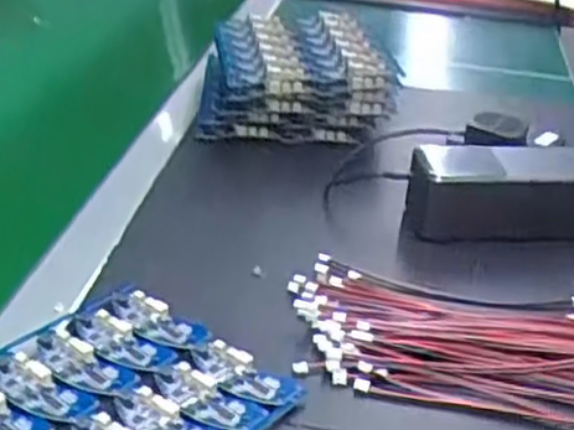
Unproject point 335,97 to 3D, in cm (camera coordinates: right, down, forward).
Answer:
(3.7, -9.0, 65.0)

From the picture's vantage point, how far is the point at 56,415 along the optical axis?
1.345 feet

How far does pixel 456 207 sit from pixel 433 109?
0.140 metres

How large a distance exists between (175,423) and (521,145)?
0.342 metres

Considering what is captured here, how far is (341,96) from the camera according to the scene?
0.650 meters

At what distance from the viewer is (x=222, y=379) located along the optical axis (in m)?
0.437

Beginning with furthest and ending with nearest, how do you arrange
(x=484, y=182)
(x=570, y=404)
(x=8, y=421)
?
(x=484, y=182) → (x=570, y=404) → (x=8, y=421)

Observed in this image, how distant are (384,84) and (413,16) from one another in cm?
39.0

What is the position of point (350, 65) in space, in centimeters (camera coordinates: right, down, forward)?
(4.8, -11.3, 64.3)

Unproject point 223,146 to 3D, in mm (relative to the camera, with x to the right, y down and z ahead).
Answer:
(-52, -56, 706)

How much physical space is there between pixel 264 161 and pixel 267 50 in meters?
0.093

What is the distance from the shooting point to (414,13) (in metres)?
1.001

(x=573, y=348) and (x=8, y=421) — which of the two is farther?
(x=573, y=348)

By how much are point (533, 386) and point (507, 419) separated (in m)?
0.028

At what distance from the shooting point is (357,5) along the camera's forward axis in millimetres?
1033

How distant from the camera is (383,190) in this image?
0.610 metres

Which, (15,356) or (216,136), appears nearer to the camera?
(15,356)

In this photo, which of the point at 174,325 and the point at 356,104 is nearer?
the point at 174,325

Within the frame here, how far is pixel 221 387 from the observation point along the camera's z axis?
1.419 feet

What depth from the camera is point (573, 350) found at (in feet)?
1.520

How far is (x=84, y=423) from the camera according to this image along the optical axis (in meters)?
0.404

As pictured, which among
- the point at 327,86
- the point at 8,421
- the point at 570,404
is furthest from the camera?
the point at 327,86

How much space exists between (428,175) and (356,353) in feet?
0.526
